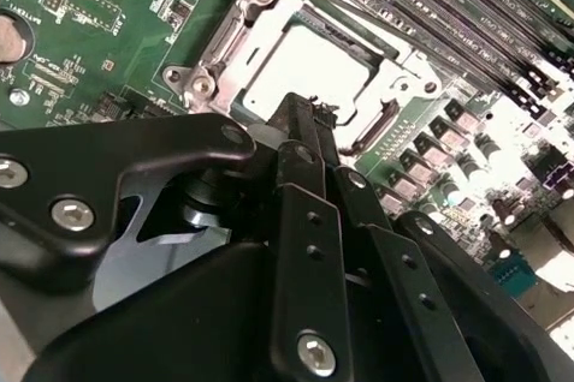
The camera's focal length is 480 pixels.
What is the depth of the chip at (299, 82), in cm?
20.4
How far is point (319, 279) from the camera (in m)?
0.078
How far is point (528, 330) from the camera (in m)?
0.093
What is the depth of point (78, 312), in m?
0.070
